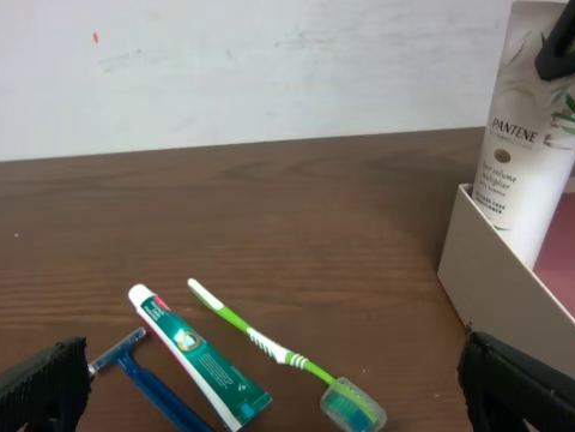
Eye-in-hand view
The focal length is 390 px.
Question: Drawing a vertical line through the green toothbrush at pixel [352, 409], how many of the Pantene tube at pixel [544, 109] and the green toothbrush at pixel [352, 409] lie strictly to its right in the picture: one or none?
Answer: one

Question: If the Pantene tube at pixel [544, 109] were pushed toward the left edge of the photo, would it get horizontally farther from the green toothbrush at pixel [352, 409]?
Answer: no

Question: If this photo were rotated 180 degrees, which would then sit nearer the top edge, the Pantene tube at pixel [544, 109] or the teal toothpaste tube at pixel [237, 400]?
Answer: the teal toothpaste tube

